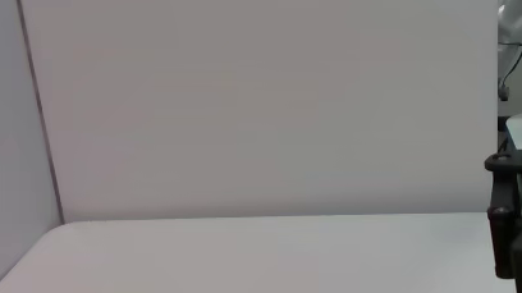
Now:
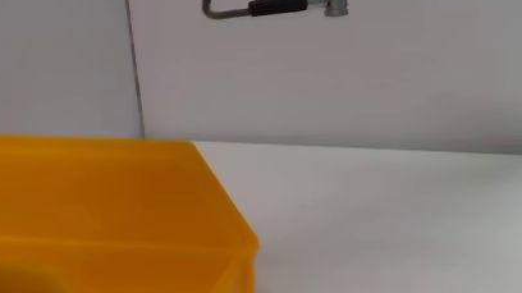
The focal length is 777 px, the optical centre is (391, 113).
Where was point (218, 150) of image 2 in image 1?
[149, 231]
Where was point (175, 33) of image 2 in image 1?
[92, 105]
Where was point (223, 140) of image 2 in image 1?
[153, 216]
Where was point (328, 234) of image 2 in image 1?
out of view
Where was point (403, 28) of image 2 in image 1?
[346, 87]
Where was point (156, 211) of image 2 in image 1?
out of view
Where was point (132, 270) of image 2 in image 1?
out of view
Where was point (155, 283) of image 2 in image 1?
out of view
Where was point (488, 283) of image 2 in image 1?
out of view
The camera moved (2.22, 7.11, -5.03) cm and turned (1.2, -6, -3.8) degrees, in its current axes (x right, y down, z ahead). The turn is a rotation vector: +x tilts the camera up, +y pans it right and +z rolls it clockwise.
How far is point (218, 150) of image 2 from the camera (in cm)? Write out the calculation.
Match in image 1: (149, 231)
Lens distortion: small
Corrected for the turn = (149, 231) rotated by (-1.2, 6, 3.8) degrees = (228, 231)
Shift in y = 231 - 150 = 81 px
Pixels from centre = 231 - 113 = 118 px
Depth = (focal length * move down - pixels from centre * move ahead) / shift = (777 * 7.11 - 118 * (-5.03)) / 81 = (5524.47 - (-593.54)) / 81 = 6118.01 / 81 = 75.5 cm
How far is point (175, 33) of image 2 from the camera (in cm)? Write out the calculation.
Match in image 1: (92, 105)
Lens distortion: small
Corrected for the turn = (92, 105) rotated by (-1.2, 6, 3.8) degrees = (183, 105)
Shift in y = 105 - 33 = 72 px
Pixels from centre = 105 - 113 = -8 px
Depth = (focal length * move down - pixels from centre * move ahead) / shift = (777 * 7.11 - (-8) * (-5.03)) / 72 = (5524.47 - 40.24) / 72 = 5484.23 / 72 = 76.2 cm
